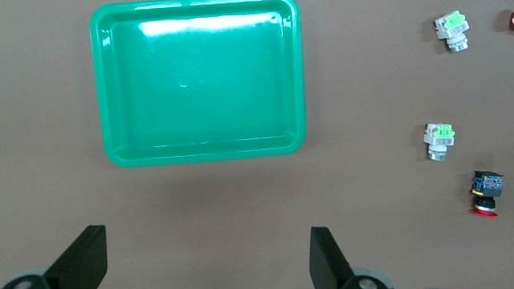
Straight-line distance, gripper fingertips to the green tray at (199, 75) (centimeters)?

43.9 centimetres

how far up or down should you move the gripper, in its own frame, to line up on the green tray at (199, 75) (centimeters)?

7.3 centimetres up

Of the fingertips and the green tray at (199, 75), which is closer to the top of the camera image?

the green tray at (199, 75)

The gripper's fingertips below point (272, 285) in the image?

no

